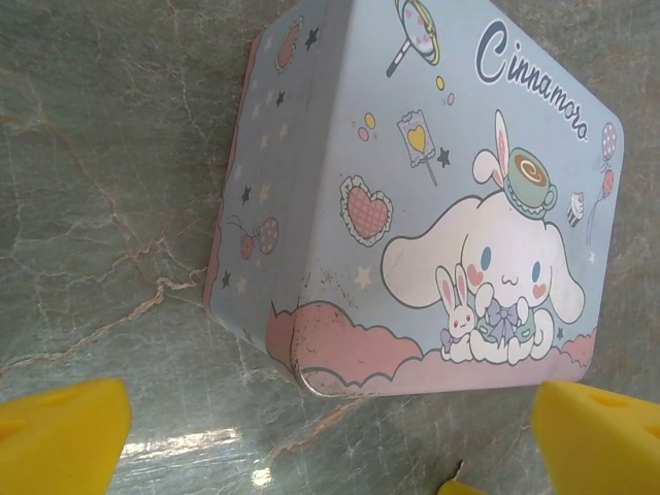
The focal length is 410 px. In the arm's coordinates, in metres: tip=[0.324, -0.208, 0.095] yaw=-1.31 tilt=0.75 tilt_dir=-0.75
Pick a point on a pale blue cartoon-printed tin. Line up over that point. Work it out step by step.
Pale blue cartoon-printed tin: pixel (413, 206)
Where the gripper would land: (309, 386)
Offset right in the image: about 0.036 m
Offset up in the image: about 0.044 m
Image right, in the arm's axes = (cos(yaw), sin(yaw)) = (cos(-1.31), sin(-1.31)) = (0.258, -0.966)
Image up, in the arm's axes = (-sin(yaw), cos(yaw)) = (0.966, 0.258)
Move = offset right * image right + offset up * image up = 0.036 * (0.258, -0.966) + 0.044 * (0.966, 0.258) = (0.052, -0.023) m
Goal = tip + move = (0.324, -0.208) + (0.052, -0.023) = (0.376, -0.231) m
Length of the move = sqrt(0.052^2 + (-0.023)^2) = 0.057 m
Lined up before the move (within 0.02 m)? 0.057 >= 0.02, so no
